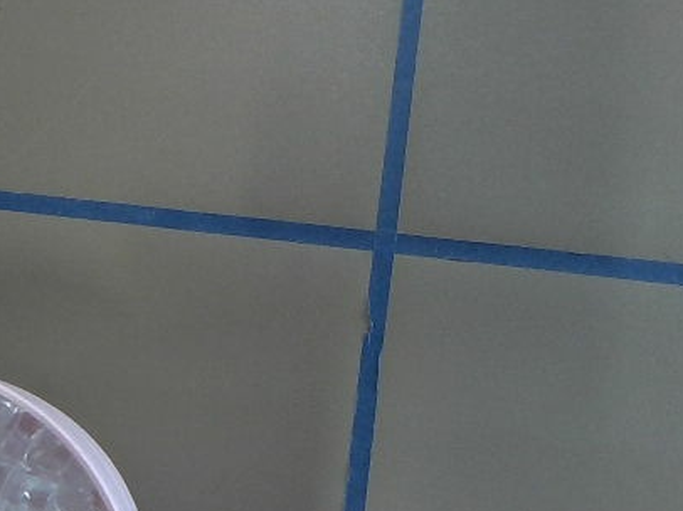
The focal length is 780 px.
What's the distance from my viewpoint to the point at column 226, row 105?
Approximately 39.4 centimeters
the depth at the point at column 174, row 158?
Approximately 39.3 centimeters
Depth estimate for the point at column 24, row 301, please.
Approximately 38.9 centimeters
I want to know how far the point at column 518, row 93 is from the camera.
Approximately 38.7 centimeters
